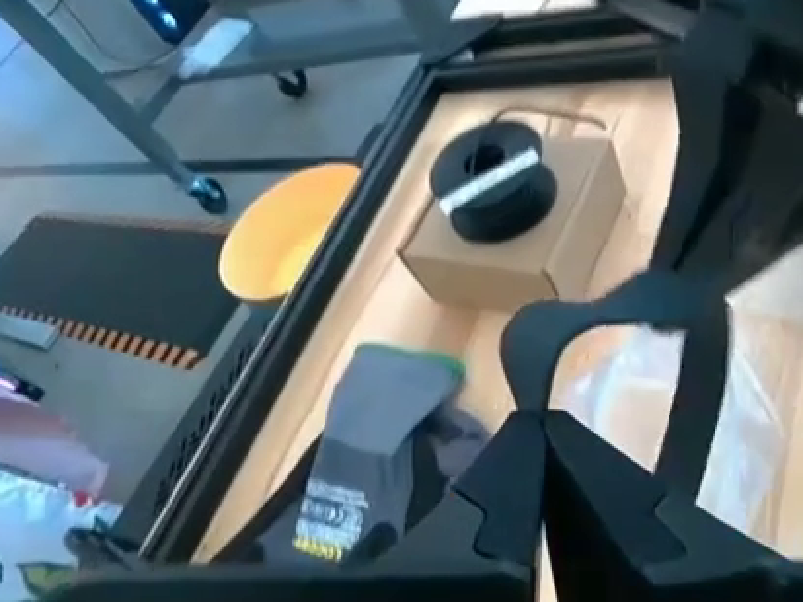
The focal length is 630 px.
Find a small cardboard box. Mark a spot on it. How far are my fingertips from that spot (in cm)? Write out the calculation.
Where the fingertips would meet: at (544, 445), depth ≈ 11.0 cm
Small cardboard box: at (488, 277), depth ≈ 37.0 cm
Forward = object depth − fingertip depth = 37.0 − 11.0 = 26.0 cm
Right of the fingertips ≈ -0.9 cm
Down from the fingertips ≈ -5.2 cm
Total distance = √(forward² + right² + down²) = √(26.0² + (-0.9)² + (-5.2)²) = 26.5 cm
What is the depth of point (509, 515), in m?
0.068
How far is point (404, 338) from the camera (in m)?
0.422
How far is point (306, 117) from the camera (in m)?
2.343
